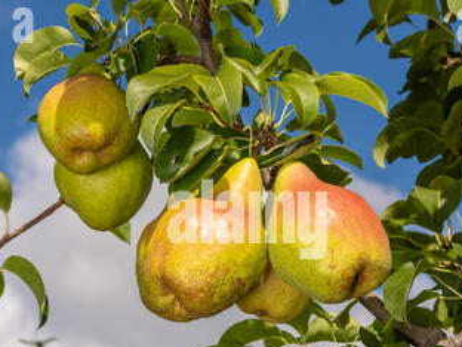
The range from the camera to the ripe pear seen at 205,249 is six hundred thirty-three millimetres.
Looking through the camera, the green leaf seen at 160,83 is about six hundred sixty-one millimetres away.
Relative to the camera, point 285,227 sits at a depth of six hundred fifty-three millimetres.
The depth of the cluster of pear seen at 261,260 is six hundred fifty-seven millimetres.
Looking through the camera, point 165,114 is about six hundred sixty-six millimetres away.
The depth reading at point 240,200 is six hundred sixty-two millimetres.
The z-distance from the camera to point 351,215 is six hundred fifty-two millimetres.
